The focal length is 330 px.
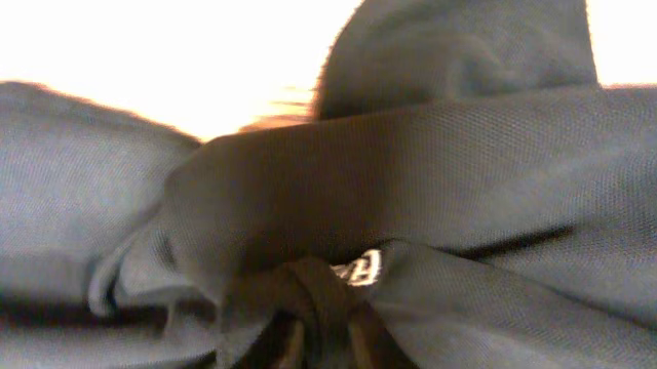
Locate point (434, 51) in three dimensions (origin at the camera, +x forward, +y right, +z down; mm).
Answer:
(117, 38, -46)

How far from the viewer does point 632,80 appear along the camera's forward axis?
0.123 meters

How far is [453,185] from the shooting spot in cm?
10.1

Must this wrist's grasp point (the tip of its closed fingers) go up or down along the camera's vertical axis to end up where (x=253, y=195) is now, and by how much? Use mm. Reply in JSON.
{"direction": "up", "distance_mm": 31}

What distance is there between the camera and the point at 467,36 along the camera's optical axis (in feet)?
0.387

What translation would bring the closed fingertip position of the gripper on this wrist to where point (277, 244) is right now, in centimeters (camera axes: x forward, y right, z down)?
(1.0, -1.5, -1.6)

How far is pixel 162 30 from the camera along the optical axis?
0.121 metres

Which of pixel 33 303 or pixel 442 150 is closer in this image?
pixel 442 150

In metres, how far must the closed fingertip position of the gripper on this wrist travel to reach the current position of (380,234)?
0.029

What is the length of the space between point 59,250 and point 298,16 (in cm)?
12.5

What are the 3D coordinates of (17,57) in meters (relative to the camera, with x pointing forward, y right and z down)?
(0.123, -0.114, -0.047)

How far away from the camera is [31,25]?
0.121 meters

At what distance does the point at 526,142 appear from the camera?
99 millimetres

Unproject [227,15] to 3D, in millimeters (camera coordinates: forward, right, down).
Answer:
(120, -36, -61)

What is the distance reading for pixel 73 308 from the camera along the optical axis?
126 mm

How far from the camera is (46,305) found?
0.411 ft

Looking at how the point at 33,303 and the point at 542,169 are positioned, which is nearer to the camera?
the point at 542,169

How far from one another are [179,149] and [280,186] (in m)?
0.047

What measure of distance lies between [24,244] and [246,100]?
0.326 ft

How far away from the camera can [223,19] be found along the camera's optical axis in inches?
4.75

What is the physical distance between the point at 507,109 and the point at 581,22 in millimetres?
56

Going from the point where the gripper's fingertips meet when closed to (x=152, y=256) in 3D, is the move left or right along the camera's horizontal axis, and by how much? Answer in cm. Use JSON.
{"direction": "left", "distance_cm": 6.0}

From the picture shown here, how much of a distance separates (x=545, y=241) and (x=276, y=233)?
91 mm

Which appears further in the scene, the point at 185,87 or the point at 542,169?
the point at 185,87

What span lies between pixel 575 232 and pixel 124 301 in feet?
0.541
